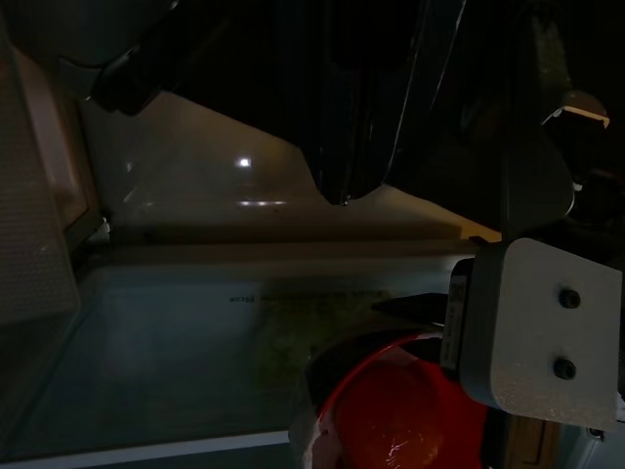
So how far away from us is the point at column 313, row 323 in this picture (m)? 0.438 m
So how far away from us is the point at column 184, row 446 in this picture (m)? 0.268 m
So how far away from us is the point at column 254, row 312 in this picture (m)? 0.440 m
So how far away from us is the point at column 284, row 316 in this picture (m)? 0.443 m
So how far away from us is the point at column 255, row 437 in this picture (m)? 0.273 m
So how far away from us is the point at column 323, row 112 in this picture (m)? 0.072 m
